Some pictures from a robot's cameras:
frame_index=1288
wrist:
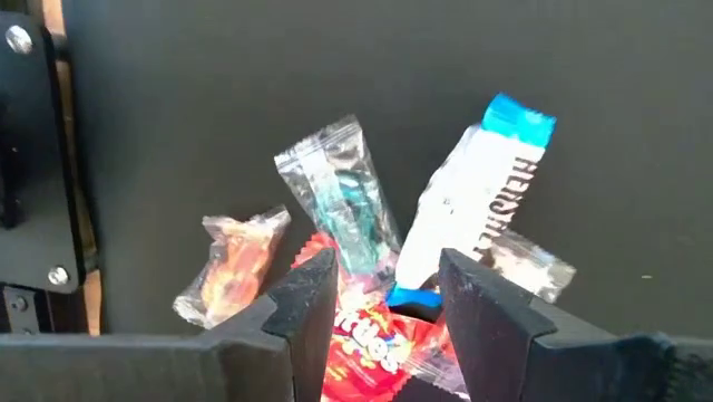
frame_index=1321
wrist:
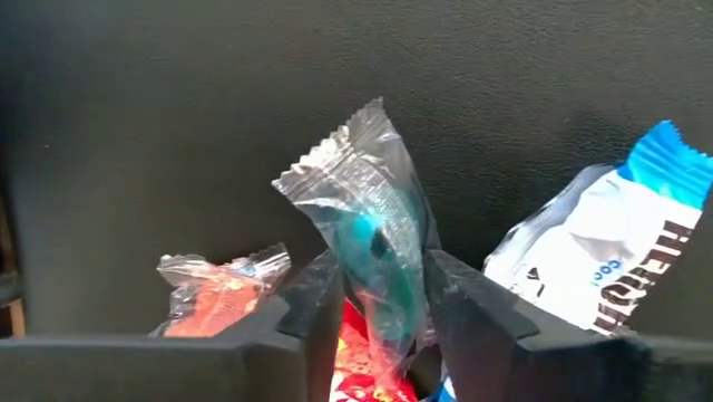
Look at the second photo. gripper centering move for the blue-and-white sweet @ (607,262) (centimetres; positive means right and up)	+4.6, +1.6
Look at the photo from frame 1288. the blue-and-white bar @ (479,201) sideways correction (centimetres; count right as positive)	+3.7
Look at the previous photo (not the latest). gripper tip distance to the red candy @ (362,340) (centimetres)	7.8
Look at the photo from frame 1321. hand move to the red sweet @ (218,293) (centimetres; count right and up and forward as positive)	-5.3, -0.7, -0.3
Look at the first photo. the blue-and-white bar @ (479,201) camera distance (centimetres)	14.1
